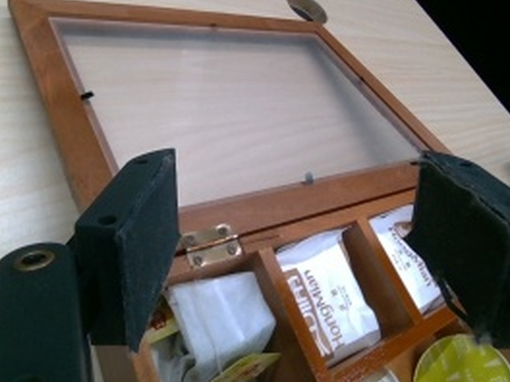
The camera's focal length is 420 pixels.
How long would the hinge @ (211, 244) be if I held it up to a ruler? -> It's 0.9 inches long.
